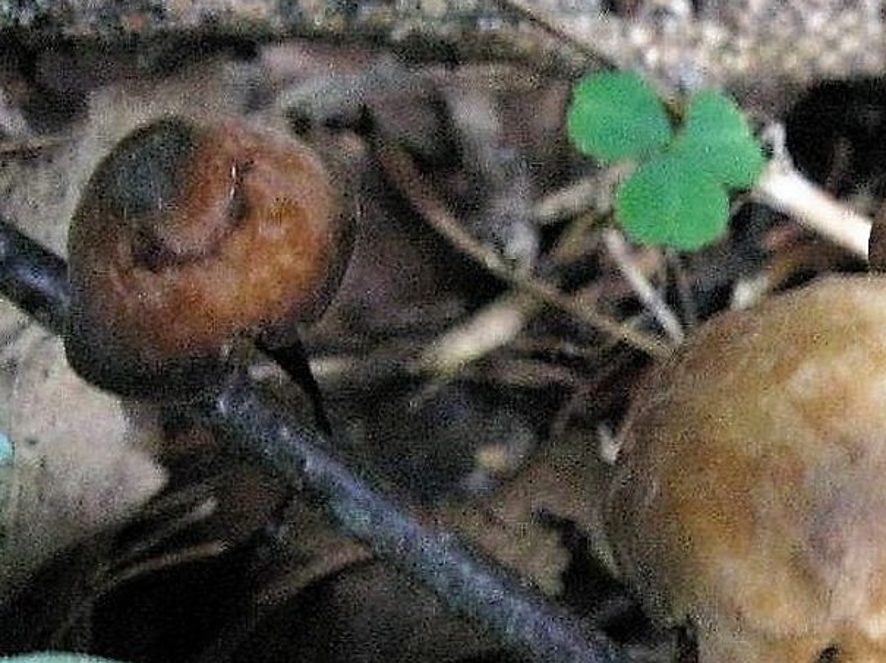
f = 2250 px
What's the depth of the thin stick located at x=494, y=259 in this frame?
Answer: 19.5 centimeters
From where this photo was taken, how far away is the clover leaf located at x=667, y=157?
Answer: 19.1 centimeters
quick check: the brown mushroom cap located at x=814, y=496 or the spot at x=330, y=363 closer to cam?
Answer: The brown mushroom cap located at x=814, y=496
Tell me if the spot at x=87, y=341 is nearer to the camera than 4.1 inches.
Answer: No
